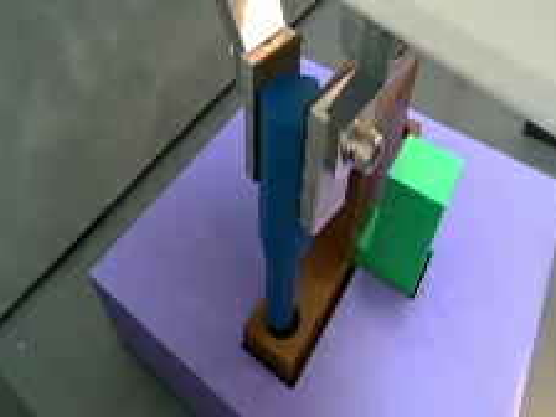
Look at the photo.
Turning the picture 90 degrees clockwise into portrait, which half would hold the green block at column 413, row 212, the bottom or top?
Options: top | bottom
bottom
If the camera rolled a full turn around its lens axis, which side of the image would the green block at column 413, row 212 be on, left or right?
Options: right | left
right
